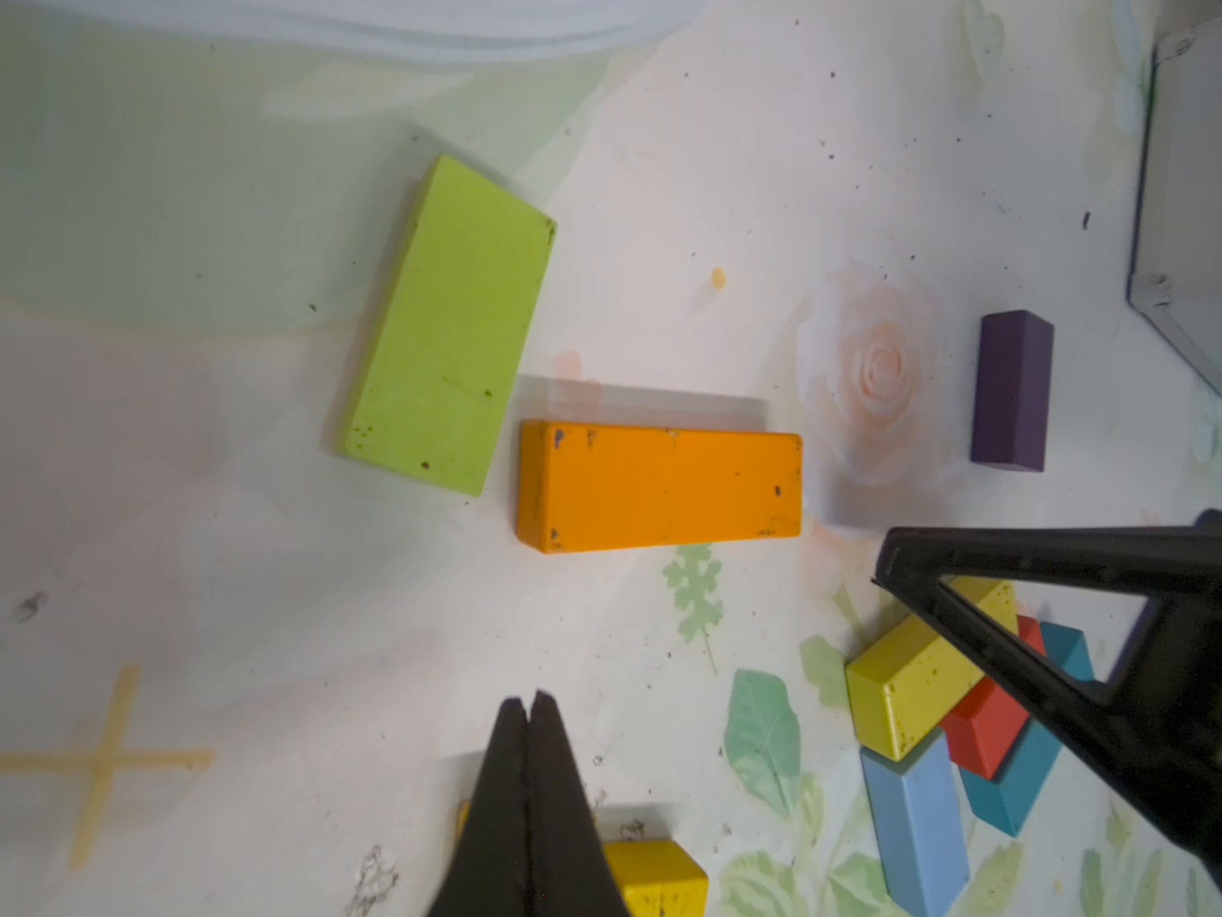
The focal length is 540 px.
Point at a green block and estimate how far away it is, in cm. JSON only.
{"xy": [447, 328], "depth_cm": 11.0}
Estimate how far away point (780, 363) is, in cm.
17.4
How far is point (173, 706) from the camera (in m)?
0.10
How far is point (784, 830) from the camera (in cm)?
17.5
